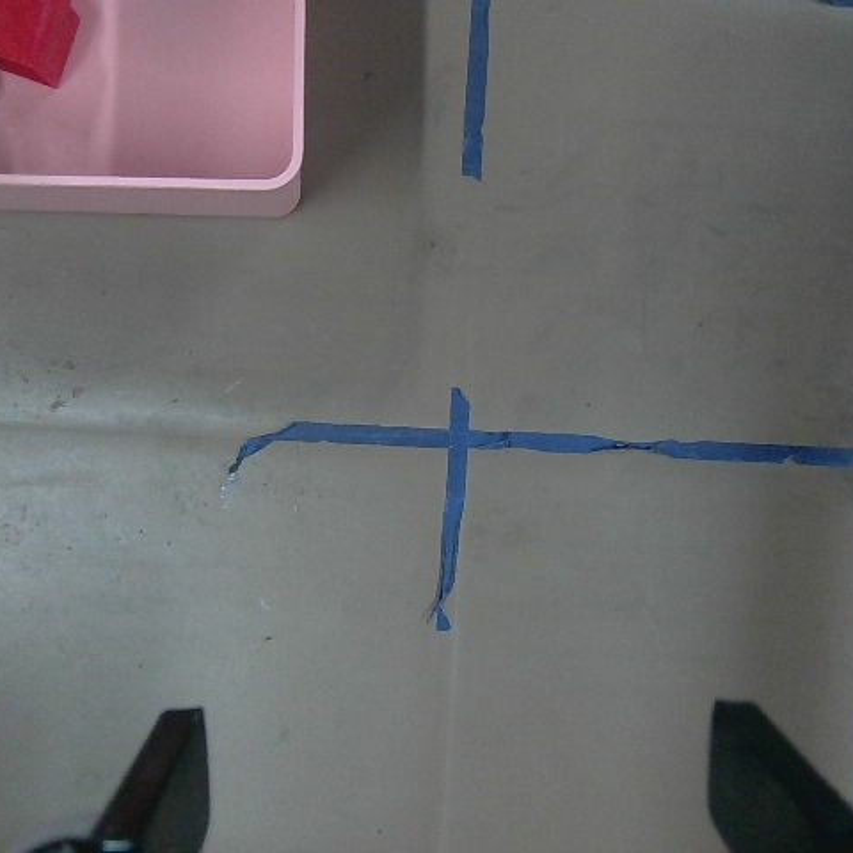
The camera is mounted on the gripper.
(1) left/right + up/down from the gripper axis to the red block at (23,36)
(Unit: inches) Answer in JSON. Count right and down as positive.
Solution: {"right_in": -7.1, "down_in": -8.3}
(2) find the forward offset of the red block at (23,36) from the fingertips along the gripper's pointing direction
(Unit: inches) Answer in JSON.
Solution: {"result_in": 9.5}
